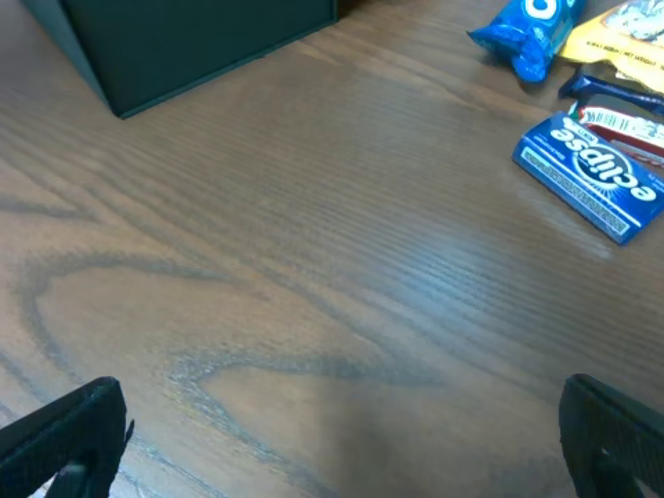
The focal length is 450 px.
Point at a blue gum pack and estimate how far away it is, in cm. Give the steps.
Location: (596, 172)
Opposite edges: (533, 127), (651, 221)
Span in pixels = sqrt((651 - 533)^2 + (221 - 127)^2) = 151 px
Physical span ≈ 7.6 cm
Distance from the camera = focal length * physical span / span in pixels = 450 * 7.6 / 151 = 22.6 cm
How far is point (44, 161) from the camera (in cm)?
25.8
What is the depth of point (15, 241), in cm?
22.8
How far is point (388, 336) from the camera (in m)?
0.20
